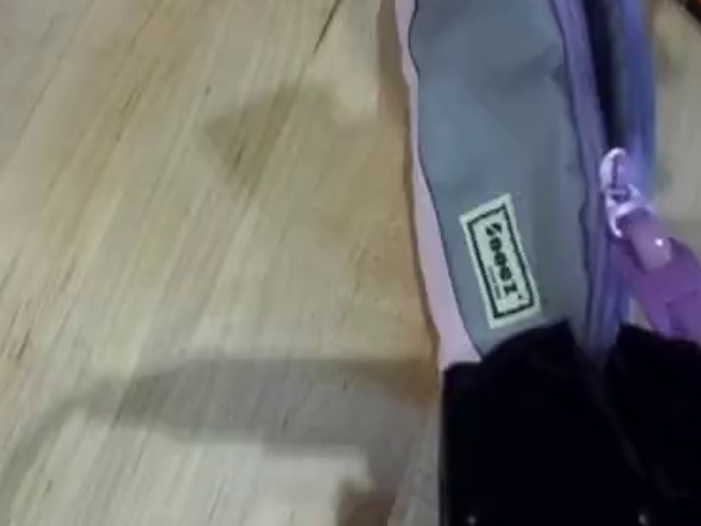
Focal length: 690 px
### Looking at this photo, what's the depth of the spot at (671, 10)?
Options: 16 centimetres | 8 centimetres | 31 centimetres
31 centimetres

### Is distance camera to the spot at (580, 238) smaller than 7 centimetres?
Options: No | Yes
No

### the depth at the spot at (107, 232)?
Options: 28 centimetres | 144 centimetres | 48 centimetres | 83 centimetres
28 centimetres

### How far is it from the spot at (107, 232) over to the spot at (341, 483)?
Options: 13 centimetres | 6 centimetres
13 centimetres

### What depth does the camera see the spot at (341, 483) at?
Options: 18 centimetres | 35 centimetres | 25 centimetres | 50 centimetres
25 centimetres

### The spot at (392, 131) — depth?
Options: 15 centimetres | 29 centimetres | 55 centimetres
29 centimetres

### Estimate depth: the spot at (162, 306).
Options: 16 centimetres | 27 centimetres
27 centimetres

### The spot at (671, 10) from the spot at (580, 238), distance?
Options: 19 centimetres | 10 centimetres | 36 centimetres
19 centimetres

